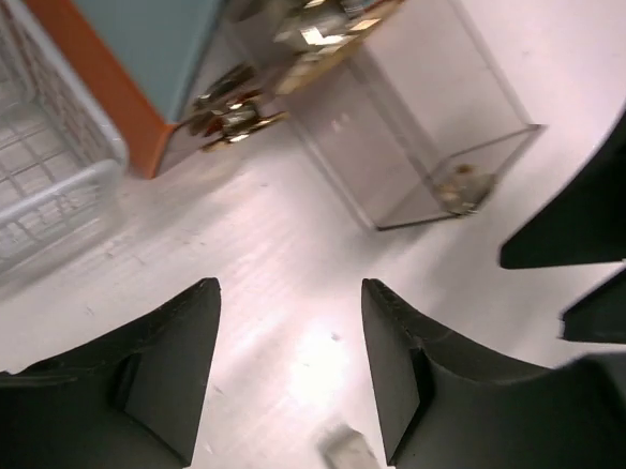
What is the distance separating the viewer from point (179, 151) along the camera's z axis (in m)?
0.180

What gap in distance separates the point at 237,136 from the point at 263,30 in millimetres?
75

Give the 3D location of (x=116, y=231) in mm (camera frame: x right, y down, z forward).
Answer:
(-89, -1, 188)

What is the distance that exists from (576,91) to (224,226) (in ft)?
1.049

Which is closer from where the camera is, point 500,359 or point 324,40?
point 500,359

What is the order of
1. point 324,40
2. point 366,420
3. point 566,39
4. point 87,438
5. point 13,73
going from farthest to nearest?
point 566,39 → point 366,420 → point 13,73 → point 324,40 → point 87,438

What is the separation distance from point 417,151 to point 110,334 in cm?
22.2

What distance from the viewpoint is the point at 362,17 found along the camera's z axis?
113mm

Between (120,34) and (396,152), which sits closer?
(120,34)

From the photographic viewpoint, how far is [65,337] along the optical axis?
0.174 m

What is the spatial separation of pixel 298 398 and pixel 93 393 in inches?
6.59

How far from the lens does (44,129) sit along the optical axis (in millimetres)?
179

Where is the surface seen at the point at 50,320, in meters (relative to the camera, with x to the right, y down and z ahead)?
(-0.111, 0.036, 0.173)

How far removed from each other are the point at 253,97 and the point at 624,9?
1.356ft

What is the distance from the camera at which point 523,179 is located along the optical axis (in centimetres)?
31.0

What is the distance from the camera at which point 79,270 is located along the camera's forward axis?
0.180 metres

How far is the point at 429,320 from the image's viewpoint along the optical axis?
10.1cm

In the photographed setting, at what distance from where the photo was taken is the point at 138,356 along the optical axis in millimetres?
81

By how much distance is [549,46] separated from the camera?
34.3 cm

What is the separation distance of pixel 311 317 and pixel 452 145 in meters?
0.153

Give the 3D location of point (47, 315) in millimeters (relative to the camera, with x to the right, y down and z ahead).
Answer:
(-112, 34, 172)

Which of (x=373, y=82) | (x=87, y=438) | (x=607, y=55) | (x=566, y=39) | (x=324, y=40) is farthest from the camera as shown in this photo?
(x=607, y=55)
